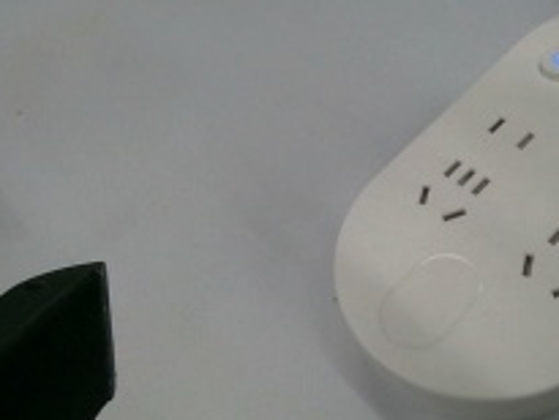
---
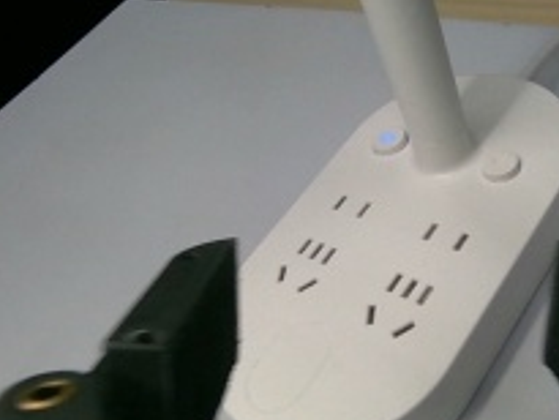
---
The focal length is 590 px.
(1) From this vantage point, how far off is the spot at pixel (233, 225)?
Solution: 307 millimetres.
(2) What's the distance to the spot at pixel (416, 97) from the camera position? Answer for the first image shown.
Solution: 268 millimetres.
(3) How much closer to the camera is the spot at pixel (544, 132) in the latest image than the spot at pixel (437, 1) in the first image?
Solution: 78 millimetres.
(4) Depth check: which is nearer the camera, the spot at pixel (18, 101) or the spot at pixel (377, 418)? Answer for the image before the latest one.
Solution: The spot at pixel (377, 418).
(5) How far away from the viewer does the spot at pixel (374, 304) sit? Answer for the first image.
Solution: 189 millimetres.
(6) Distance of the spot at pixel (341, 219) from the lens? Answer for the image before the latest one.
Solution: 247 millimetres.
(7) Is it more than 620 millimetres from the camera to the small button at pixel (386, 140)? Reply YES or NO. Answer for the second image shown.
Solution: NO.
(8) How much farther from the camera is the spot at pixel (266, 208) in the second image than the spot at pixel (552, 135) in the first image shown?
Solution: 104 millimetres.
